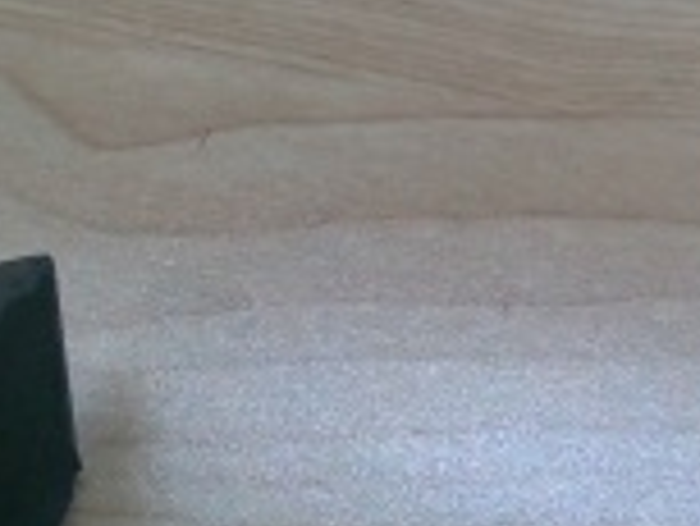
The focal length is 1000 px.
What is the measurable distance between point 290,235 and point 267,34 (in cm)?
2.9

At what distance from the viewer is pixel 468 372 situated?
10.4 cm

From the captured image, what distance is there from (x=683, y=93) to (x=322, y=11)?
46 mm

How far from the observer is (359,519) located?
98 millimetres

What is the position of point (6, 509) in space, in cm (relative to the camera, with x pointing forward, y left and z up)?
(7.8, 2.6, -1.9)

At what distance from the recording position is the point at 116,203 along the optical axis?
116mm

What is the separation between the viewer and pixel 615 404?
0.334 ft

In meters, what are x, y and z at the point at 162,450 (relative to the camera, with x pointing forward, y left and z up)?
(0.103, 0.019, -0.019)

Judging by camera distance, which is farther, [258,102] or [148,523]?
[258,102]

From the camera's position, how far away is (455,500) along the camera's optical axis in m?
0.098

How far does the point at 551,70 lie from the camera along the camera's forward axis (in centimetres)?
12.1

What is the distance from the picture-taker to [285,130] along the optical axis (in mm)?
119

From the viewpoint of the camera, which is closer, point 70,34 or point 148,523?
point 148,523

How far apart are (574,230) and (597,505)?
0.101ft

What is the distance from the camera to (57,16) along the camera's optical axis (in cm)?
13.0

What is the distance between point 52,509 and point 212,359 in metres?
0.022

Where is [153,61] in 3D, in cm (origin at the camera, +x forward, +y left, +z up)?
(12.5, 2.4, 2.5)

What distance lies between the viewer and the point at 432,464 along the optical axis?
3.95 inches
